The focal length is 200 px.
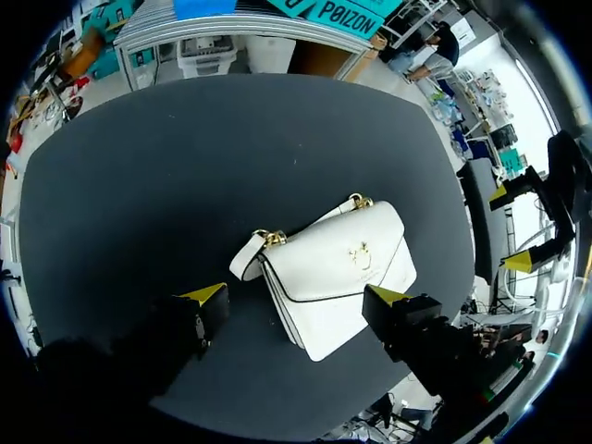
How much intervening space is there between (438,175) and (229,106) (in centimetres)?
54.9

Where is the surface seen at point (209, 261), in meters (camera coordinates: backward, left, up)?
(-0.207, 0.099, -0.047)

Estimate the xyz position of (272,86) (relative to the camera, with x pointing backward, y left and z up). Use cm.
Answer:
(-28.9, 4.1, 23.9)

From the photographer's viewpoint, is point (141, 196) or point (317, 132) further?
point (317, 132)

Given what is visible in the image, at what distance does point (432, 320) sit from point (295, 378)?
9.54 inches

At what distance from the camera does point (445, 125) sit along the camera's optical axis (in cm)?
252.0

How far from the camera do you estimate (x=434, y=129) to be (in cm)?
52.0

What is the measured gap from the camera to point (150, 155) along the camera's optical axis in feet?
0.649

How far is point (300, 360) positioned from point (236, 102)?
0.393 m

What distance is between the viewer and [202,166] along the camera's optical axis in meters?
0.224

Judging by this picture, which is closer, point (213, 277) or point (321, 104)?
point (213, 277)

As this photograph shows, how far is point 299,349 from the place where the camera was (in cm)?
22.2

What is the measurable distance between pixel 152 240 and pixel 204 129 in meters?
0.165

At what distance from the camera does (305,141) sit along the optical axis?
287mm

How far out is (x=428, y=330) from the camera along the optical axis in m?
0.054

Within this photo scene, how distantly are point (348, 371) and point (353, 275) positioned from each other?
0.614ft

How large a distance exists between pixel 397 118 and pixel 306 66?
811mm

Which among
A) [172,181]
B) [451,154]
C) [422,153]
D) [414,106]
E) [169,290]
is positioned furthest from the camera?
[451,154]

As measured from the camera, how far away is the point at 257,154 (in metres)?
0.254

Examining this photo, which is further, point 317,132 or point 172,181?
point 317,132

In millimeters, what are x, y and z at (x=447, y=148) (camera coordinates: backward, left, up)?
(-2299, -2446, 1162)

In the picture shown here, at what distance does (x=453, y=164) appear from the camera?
2277mm

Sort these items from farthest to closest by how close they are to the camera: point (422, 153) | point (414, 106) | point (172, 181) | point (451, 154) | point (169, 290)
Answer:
point (451, 154)
point (414, 106)
point (422, 153)
point (172, 181)
point (169, 290)
